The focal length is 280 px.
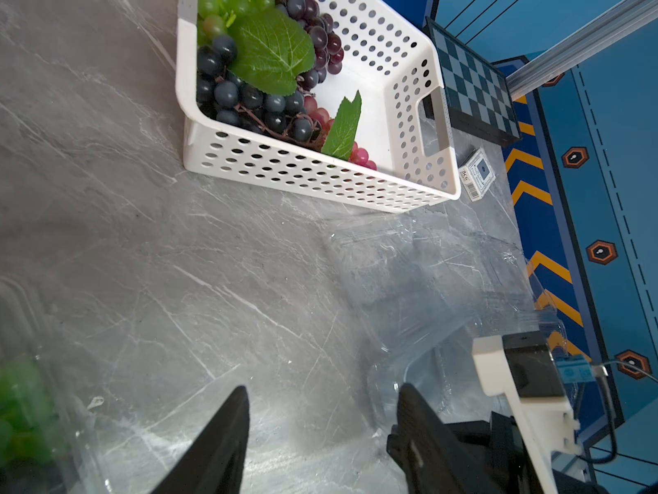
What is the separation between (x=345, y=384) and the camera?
0.28 m

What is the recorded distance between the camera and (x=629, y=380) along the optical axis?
0.51 m

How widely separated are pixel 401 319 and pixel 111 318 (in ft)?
0.94

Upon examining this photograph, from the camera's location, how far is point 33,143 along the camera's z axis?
7.01 inches

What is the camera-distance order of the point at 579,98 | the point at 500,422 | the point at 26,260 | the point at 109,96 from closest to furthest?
1. the point at 26,260
2. the point at 109,96
3. the point at 500,422
4. the point at 579,98

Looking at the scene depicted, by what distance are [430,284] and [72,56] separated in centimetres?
42.0

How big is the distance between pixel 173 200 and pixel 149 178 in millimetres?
22

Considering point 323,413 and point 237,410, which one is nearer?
point 237,410

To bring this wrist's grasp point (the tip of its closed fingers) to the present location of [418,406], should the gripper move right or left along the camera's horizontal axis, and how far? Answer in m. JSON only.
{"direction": "right", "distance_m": 0.029}

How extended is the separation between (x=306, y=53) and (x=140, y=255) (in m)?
0.20

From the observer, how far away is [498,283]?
494 mm

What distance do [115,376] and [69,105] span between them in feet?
0.59

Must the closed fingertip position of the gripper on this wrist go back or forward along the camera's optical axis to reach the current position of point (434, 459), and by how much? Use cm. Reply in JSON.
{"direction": "back", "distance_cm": 2.1}

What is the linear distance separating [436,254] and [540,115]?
516 millimetres

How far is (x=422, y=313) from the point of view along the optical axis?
0.37 metres

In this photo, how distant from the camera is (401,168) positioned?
0.38 m

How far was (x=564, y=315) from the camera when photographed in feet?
1.93

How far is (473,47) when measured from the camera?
60.8 cm

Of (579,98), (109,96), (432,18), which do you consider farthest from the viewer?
(579,98)

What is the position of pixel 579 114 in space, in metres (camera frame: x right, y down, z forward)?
(0.538, -0.267, 0.595)

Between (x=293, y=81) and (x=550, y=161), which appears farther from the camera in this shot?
(x=550, y=161)

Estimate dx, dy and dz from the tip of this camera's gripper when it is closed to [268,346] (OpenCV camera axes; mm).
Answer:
(-52, 31, 145)

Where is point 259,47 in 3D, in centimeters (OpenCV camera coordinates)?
(-5.6, -15.1, 22.2)

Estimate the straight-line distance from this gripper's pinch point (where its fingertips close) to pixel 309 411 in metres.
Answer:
0.18

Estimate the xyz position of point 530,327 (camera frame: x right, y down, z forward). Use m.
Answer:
(0.385, 0.143, 0.535)

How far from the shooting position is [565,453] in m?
0.19

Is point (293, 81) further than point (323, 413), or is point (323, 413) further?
point (323, 413)
